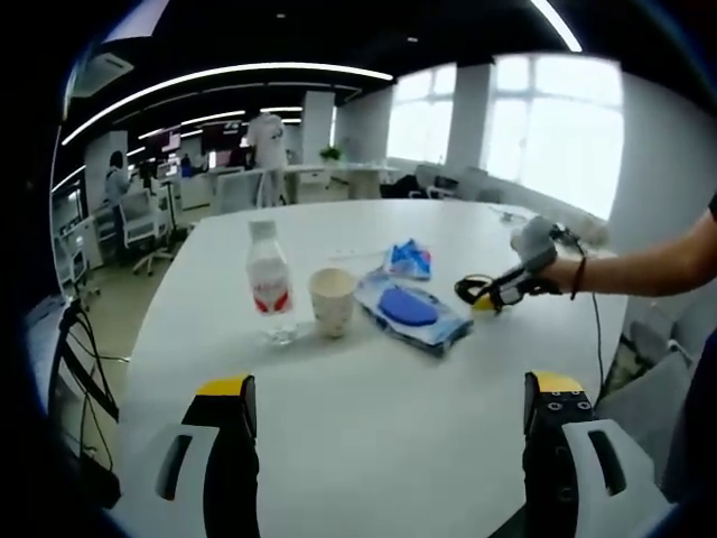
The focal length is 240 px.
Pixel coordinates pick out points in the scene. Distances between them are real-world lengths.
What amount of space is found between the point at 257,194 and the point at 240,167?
0.630 metres

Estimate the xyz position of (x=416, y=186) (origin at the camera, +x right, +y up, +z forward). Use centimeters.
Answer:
(42.5, 105.9, 267.1)

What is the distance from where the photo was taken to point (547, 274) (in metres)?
0.311

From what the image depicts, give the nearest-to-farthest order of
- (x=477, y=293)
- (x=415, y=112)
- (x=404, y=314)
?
(x=404, y=314), (x=477, y=293), (x=415, y=112)

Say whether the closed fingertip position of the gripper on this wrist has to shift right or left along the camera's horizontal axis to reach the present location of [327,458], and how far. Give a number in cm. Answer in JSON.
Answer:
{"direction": "left", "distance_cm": 5.0}

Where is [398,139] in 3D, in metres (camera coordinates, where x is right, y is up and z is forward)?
(0.332, 2.532, 3.907)

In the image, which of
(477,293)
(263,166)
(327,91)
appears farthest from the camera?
(327,91)

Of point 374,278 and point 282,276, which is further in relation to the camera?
point 374,278

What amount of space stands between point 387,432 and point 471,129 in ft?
10.641

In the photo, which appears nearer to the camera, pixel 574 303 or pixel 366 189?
pixel 574 303

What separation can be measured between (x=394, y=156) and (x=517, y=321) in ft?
14.423

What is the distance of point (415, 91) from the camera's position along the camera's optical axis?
3150 mm

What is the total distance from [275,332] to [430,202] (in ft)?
3.828

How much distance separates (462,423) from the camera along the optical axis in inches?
8.91

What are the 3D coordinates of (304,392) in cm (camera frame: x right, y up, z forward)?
(-9.1, -14.0, 25.0)

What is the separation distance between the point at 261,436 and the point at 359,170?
3434 mm

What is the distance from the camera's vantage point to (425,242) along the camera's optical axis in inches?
27.90

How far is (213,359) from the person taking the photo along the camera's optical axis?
26.2 cm

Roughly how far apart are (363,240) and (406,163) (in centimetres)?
371.5

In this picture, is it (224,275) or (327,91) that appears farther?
(327,91)

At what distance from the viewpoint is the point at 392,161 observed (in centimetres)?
417.2

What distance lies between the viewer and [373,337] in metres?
0.346

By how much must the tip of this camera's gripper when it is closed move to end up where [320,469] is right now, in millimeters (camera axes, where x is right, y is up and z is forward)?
(-56, -138, 46)

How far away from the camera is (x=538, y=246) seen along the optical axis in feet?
1.000

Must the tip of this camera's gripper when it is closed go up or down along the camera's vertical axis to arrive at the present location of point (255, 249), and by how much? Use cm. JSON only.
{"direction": "up", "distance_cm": 8.1}

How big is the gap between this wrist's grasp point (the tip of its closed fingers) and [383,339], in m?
0.226

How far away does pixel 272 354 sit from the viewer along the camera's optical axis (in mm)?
293
